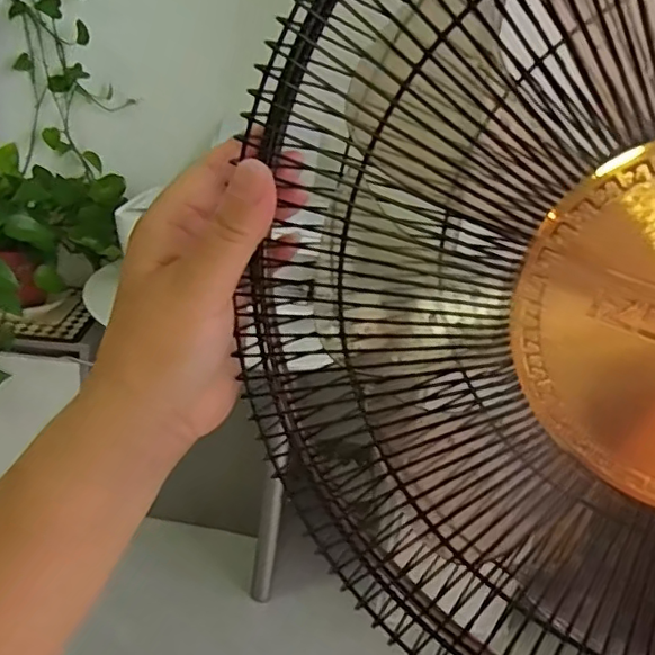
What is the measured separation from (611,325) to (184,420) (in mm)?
155

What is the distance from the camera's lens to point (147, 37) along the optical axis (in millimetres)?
1354

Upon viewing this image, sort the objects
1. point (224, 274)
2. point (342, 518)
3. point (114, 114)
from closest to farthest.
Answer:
point (224, 274) < point (342, 518) < point (114, 114)

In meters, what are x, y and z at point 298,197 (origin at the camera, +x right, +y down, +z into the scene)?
(-0.015, -0.062, 0.305)

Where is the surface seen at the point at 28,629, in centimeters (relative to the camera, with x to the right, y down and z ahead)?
(-12.3, 12.3, 26.1)

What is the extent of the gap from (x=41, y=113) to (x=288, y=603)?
1069 millimetres

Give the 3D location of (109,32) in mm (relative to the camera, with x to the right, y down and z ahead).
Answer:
(-439, -591, 1258)

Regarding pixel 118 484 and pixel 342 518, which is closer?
pixel 118 484

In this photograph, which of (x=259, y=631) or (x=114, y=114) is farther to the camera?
(x=114, y=114)

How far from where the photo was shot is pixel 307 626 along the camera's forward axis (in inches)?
46.68

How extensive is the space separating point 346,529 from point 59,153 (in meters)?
1.24

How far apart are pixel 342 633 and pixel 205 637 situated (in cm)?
24.6

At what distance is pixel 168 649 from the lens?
1154mm

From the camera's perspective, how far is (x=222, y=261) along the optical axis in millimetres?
228

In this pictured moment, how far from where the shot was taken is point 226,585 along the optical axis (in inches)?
47.37

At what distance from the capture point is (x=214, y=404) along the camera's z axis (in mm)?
259

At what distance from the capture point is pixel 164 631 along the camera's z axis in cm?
116.0

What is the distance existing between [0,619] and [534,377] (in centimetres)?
22.1

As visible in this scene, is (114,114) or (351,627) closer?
(351,627)

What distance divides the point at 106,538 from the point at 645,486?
202 mm

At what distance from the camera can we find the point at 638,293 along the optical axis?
6.85 inches

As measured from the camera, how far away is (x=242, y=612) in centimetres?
119.5

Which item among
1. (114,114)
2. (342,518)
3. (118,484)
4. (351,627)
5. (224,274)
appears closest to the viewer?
(224,274)
